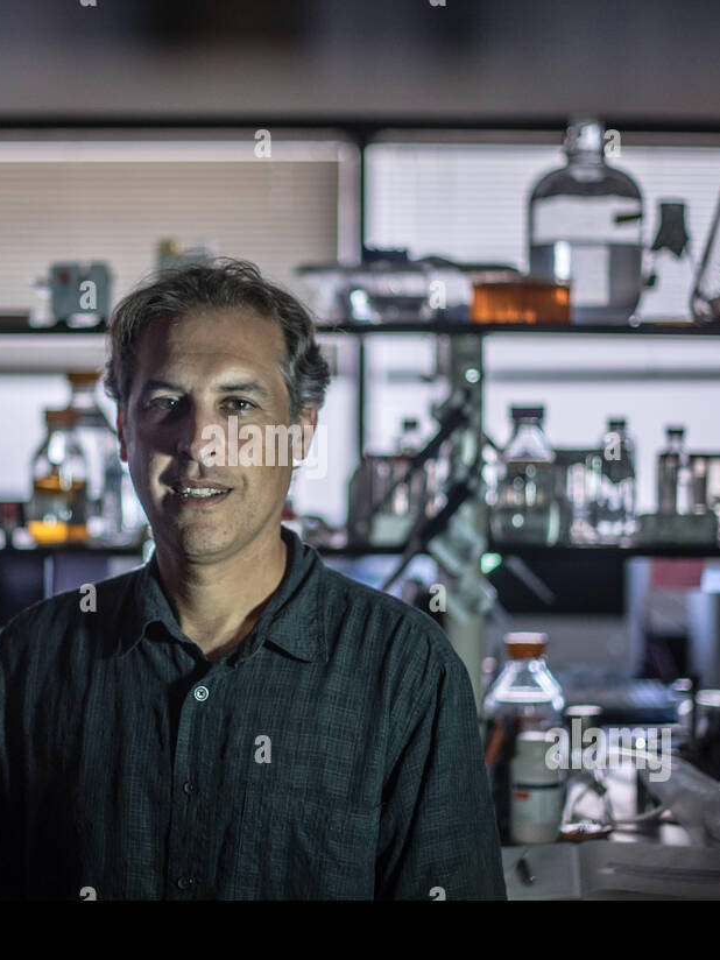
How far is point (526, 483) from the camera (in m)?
2.055
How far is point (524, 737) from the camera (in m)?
1.982
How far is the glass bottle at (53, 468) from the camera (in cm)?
210.4
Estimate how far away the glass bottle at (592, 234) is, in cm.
207.2
